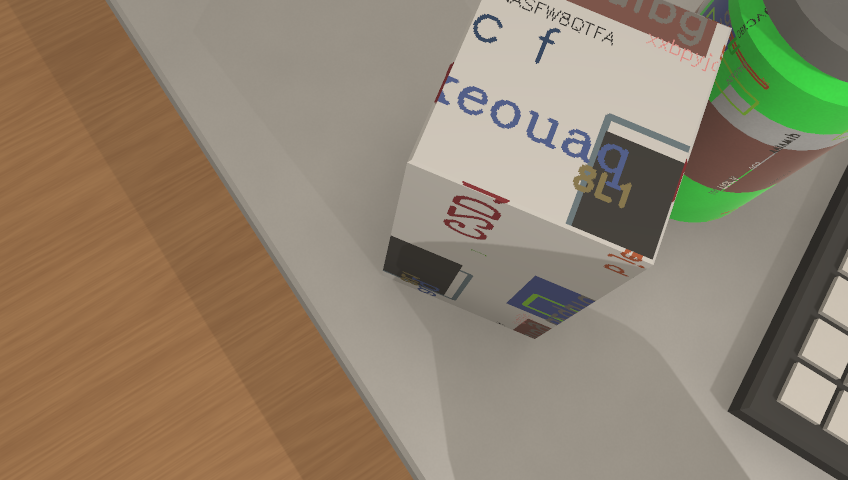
Pick the nearer of the box at (552,155) and the spot at (423,106).
Answer:
The box at (552,155)
Which has the larger distance to the camera, the spot at (563,210) or the spot at (295,428)?
Answer:
The spot at (295,428)
Need the farther of the spot at (465,476) and the spot at (489,156) from the camera.
Answer:
The spot at (465,476)
How far is the spot at (443,113) away from the box at (552,155)? (Unit: inches)
Answer:
1.1 in
